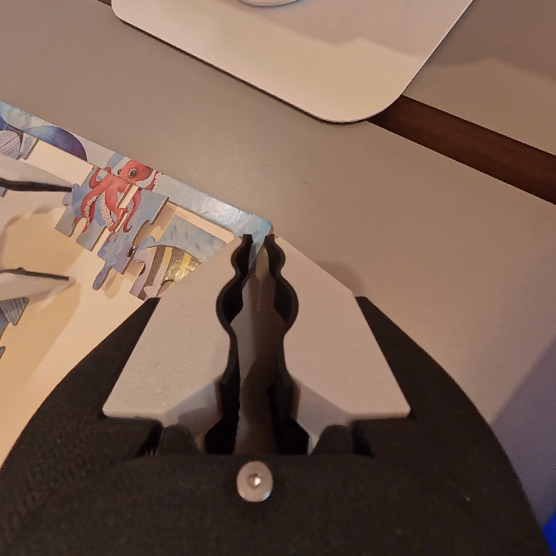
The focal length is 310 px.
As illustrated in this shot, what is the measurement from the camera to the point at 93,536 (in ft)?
0.141

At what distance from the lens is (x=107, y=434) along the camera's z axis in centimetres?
5.9

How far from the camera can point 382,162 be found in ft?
0.505

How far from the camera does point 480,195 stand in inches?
5.61

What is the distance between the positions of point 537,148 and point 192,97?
0.180 meters

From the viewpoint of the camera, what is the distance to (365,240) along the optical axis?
0.488ft

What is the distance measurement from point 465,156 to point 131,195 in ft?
0.583

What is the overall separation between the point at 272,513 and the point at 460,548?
2.6 cm

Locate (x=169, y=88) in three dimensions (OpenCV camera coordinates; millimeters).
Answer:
(-70, -122, 189)

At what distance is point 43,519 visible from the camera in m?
0.045

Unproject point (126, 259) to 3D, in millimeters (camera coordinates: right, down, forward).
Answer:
(-87, -11, 172)

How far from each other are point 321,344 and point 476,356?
0.087 meters

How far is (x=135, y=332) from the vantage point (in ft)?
0.263

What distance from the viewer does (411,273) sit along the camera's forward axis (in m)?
0.142

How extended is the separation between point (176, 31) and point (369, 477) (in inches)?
9.96

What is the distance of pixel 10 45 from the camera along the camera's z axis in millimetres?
229

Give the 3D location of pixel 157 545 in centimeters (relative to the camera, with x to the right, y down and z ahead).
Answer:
(-1.7, 3.7, 4.3)

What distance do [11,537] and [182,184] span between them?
16.0 cm
